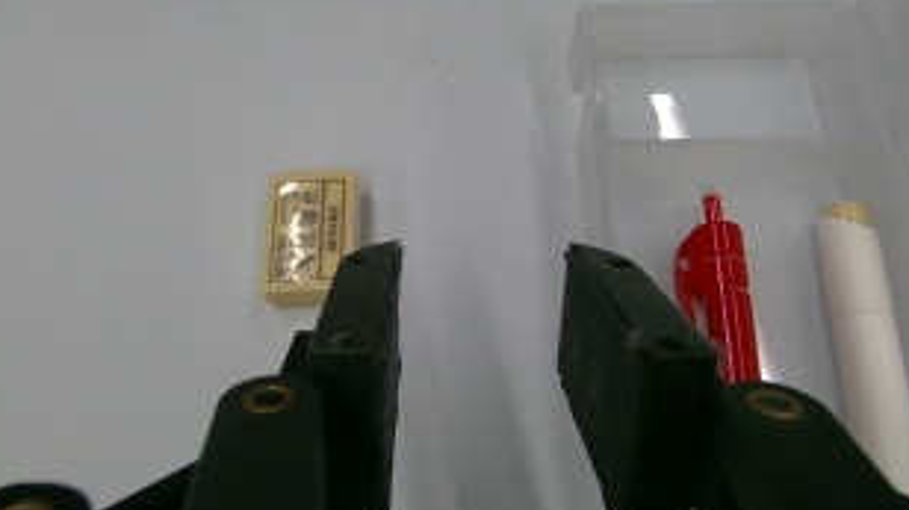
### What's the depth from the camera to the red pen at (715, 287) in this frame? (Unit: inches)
5.8 in

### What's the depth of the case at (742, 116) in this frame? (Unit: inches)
7.0 in

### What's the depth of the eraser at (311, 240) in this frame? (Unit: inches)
6.2 in

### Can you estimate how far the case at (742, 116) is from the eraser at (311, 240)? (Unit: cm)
12.3 cm

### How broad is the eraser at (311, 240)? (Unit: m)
0.023 m

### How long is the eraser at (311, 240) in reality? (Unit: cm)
3.4 cm

